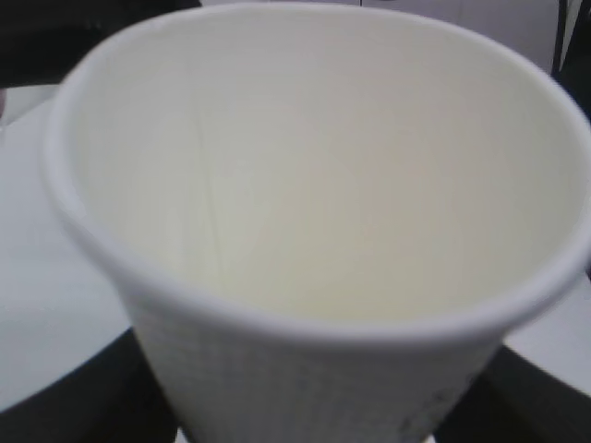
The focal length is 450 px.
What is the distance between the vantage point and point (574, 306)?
11.91 inches

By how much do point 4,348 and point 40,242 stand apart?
11.2cm

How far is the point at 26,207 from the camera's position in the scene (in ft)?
1.392

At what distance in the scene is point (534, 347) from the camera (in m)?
0.277

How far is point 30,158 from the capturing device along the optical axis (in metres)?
0.502

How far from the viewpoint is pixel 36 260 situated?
0.361m

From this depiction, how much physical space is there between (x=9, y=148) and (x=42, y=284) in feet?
0.864

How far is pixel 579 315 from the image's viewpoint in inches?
11.68

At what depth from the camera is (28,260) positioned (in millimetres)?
361

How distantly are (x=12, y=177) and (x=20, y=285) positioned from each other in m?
0.180

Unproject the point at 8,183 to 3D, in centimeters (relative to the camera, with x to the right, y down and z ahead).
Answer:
(-28.8, -2.3, 46.0)

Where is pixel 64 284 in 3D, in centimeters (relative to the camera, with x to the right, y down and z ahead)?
(-17.1, 5.8, 33.9)

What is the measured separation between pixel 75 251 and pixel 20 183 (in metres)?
0.145

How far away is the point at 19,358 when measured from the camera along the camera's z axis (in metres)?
0.284

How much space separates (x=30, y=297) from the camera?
12.91 inches

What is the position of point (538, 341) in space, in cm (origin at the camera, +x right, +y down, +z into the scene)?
(14.9, 8.3, 28.1)
